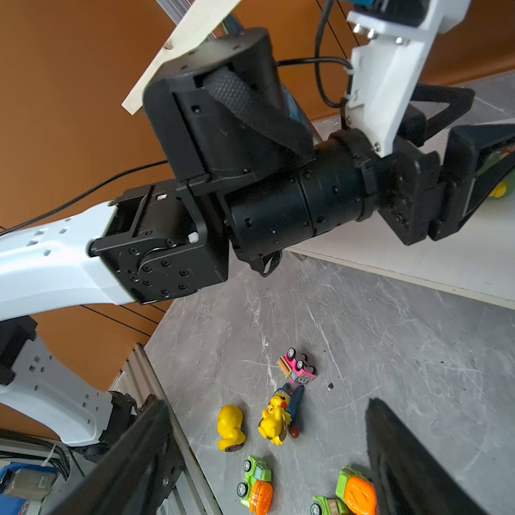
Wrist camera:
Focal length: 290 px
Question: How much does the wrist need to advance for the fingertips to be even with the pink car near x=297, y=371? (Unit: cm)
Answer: 21.0 cm forward.

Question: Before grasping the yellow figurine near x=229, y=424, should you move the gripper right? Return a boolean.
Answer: false

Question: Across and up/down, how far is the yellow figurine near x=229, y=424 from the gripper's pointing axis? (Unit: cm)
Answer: To line the gripper up with the yellow figurine near x=229, y=424 in its own frame, it should move 5.0 cm left and 30.5 cm down.

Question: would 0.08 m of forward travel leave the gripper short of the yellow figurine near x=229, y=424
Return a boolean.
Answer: true

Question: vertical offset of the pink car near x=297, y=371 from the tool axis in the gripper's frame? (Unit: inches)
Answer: The up/down move of the end effector in its own frame that lines it up with the pink car near x=297, y=371 is 8.6 in down.

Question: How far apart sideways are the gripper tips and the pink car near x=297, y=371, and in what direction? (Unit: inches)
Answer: Roughly 1.7 in right for the pink car near x=297, y=371.

